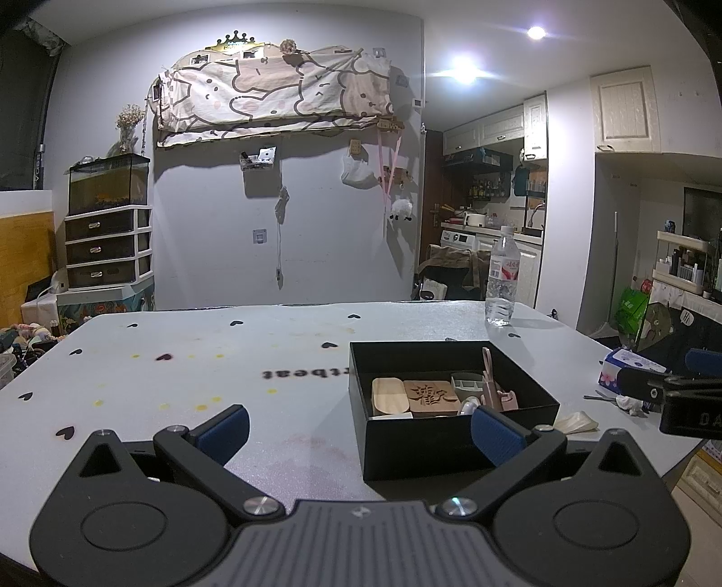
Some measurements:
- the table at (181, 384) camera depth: 42 centimetres.
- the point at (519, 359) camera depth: 54 centimetres.
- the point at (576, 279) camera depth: 165 centimetres.
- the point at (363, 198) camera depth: 128 centimetres.
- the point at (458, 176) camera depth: 329 centimetres.
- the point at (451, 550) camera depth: 5 centimetres.
